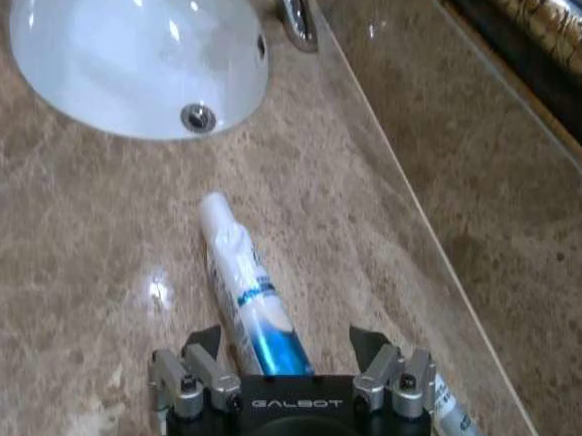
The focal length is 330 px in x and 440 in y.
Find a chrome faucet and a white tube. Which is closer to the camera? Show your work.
Chrome faucet: pixel (292, 15), depth: about 49.5 cm
White tube: pixel (245, 285), depth: about 22.6 cm
Comparison: 22.6 < 49.5
Closer to the camera: white tube
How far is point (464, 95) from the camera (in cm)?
32.2
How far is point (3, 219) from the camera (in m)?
0.241
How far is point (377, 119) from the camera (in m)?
0.441
